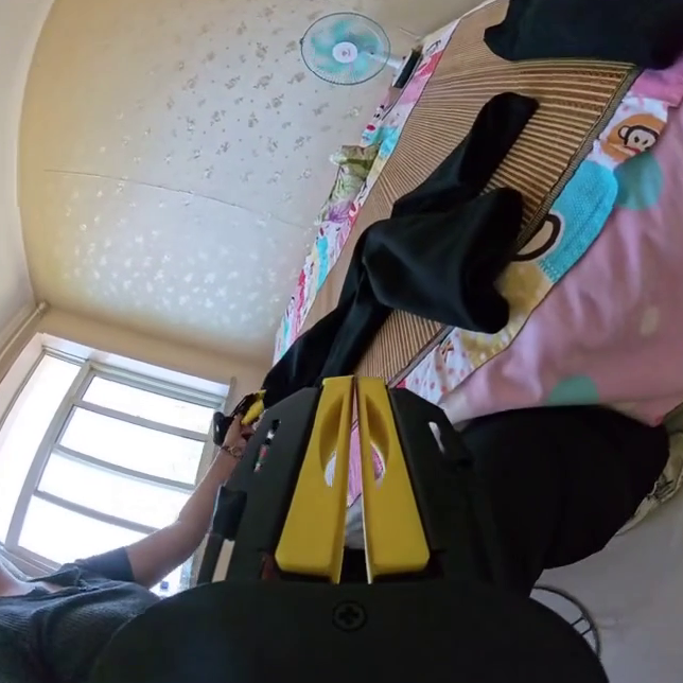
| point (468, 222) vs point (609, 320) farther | Point (468, 222) |
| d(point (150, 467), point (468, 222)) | 8 feet |
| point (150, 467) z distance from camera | 6 feet |
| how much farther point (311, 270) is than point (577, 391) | 5 feet |
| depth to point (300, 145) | 5 feet |
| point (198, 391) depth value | 7 feet |
